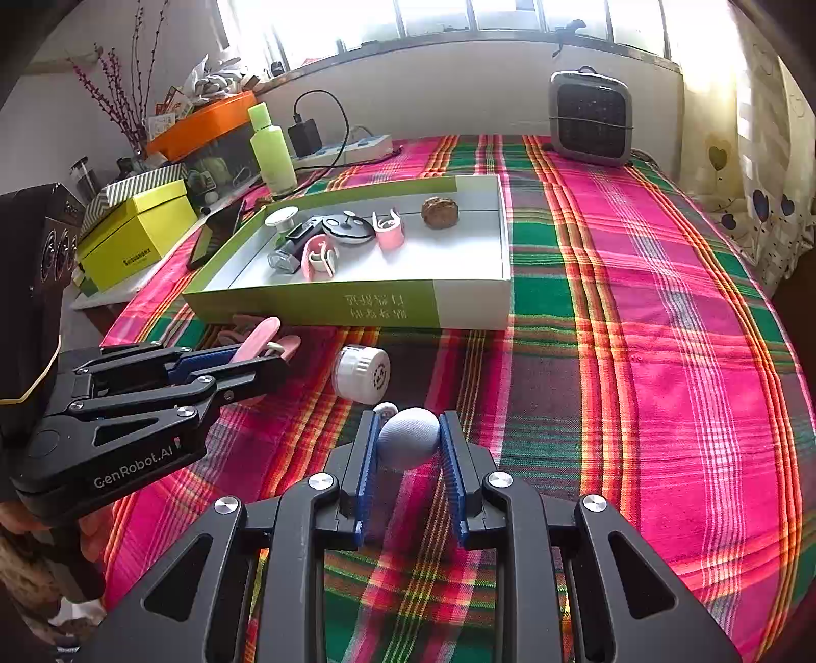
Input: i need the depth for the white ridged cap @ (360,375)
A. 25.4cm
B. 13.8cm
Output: B. 13.8cm
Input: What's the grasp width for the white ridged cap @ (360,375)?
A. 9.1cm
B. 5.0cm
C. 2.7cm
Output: C. 2.7cm
